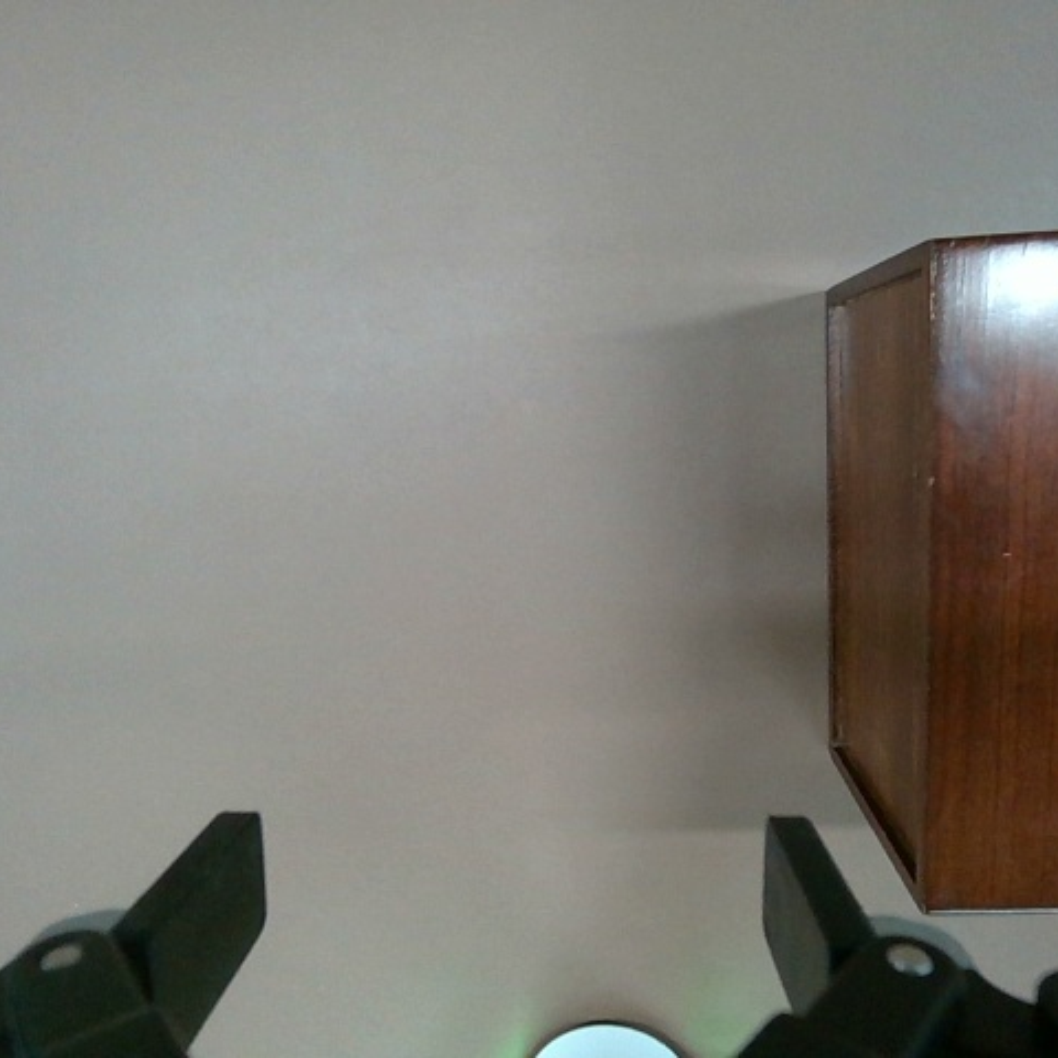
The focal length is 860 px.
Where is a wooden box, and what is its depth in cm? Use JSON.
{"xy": [1048, 397], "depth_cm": 40.2}
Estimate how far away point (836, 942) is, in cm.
11.5
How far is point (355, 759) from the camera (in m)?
0.69
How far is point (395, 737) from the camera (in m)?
0.68
